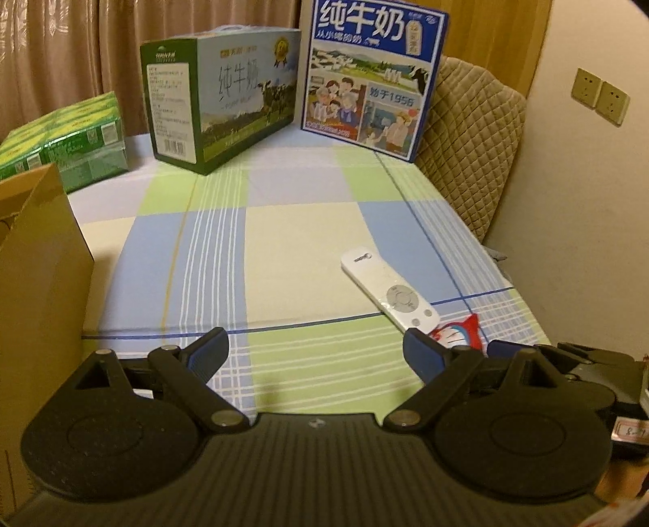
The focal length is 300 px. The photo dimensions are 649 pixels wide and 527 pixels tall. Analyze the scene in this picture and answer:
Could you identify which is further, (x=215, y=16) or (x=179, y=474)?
(x=215, y=16)

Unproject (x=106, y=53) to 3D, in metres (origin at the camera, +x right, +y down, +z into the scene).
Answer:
(-0.871, -0.841, 0.798)

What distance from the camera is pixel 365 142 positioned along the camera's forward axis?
515 mm

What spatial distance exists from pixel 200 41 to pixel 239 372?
1.186 ft

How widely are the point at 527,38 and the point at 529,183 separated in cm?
42.1

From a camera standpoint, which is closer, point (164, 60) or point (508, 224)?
point (164, 60)

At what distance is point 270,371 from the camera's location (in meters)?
0.22

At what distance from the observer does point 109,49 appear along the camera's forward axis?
2.575 ft

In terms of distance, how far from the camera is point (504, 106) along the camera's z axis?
559 mm

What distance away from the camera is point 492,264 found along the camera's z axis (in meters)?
0.34

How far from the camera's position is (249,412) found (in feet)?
0.65

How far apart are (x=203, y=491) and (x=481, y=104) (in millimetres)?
764

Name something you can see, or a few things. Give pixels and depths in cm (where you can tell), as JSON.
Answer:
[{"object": "remote", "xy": [390, 289], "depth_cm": 27.6}, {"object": "green shrink-wrapped pack", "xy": [69, 138], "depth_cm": 30.0}, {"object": "green milk carton", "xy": [223, 101], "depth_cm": 37.0}, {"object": "figurine", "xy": [458, 333], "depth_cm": 21.2}, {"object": "brown cardboard box", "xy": [37, 276]}, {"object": "blue milk carton", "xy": [373, 77], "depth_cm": 43.1}]

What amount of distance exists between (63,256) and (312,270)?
0.798 feet

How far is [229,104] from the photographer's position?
383 millimetres

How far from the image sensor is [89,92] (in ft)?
3.10

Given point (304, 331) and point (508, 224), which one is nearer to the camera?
point (304, 331)

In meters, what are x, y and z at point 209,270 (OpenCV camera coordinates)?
(-0.106, 0.014, 0.287)
